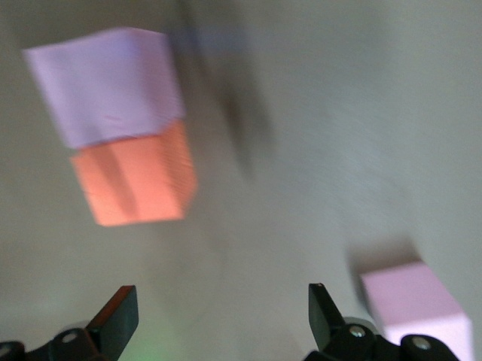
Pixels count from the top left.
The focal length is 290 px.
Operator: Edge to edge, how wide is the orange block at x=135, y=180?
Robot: About 5.8 cm
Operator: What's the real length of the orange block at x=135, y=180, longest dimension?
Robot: About 8.5 cm
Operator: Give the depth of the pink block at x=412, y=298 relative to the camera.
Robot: About 24.4 cm
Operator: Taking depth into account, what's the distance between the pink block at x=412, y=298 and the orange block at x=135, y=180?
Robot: About 24.1 cm
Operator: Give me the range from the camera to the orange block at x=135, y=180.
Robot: About 19.1 cm
